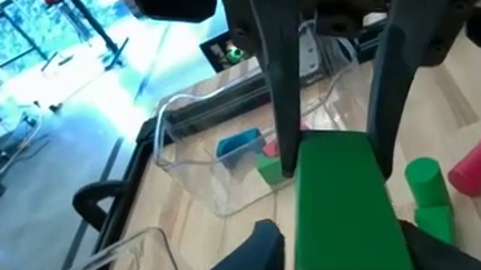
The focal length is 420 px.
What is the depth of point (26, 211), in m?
2.969
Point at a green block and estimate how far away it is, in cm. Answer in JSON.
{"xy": [354, 269], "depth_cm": 8.4}
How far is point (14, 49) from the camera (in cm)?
400.6
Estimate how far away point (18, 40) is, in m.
3.979
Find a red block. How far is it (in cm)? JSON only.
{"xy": [476, 172], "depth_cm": 37.5}
